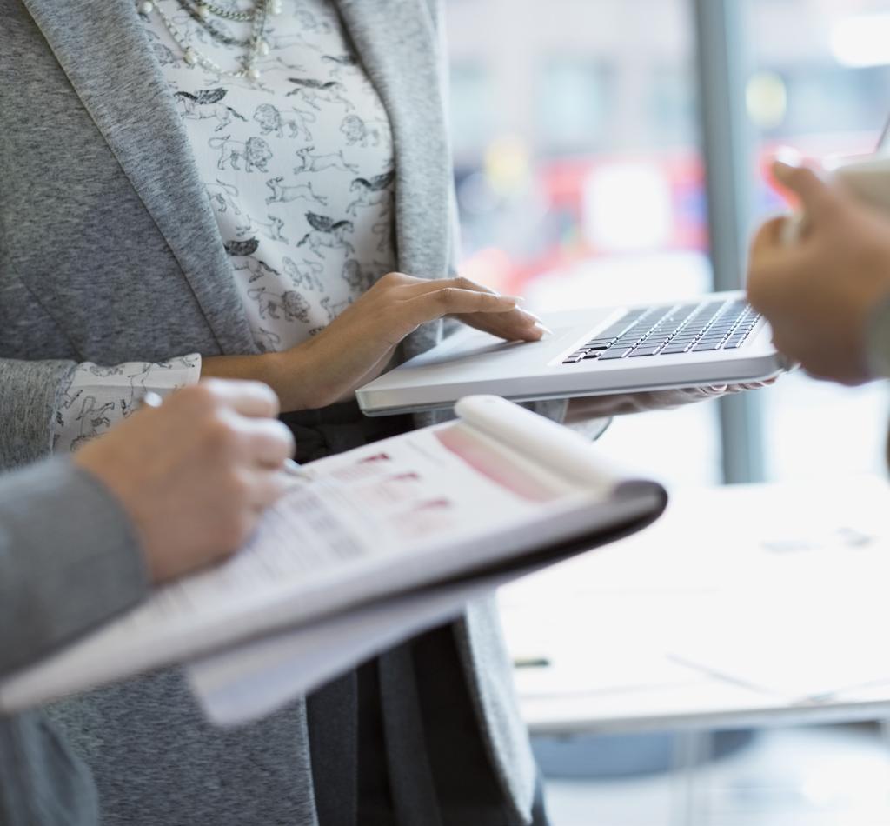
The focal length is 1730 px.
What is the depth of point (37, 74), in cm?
95.6
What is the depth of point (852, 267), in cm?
71.2
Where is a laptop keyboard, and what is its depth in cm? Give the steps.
Position in the image: (671, 332)
Opposite edges: (562, 363), (758, 316)
Apparent size = sqrt((758 - 562)^2 + (363 - 316)^2) = 202 px
Actual size ≈ 11.5 cm
Depth = focal length * actual size / apparent size = 1730 * 11.5 / 202 = 98.5 cm
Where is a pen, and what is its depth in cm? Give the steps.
Position in the image: (287, 466)
Opposite edges: (142, 397), (309, 477)
Apparent size = sqrt((309 - 142)^2 + (477 - 397)^2) = 185 px
Actual size ≈ 8.4 cm
Depth = focal length * actual size / apparent size = 1730 * 8.4 / 185 = 78.6 cm
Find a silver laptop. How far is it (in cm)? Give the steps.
Position in the image: (587, 356)
Opposite edges: (360, 391), (769, 331)
Apparent size = sqrt((769 - 360)^2 + (391 - 331)^2) = 413 px
Actual size ≈ 22.2 cm
Depth = focal length * actual size / apparent size = 1730 * 22.2 / 413 = 93.0 cm
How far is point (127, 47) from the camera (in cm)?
95.7
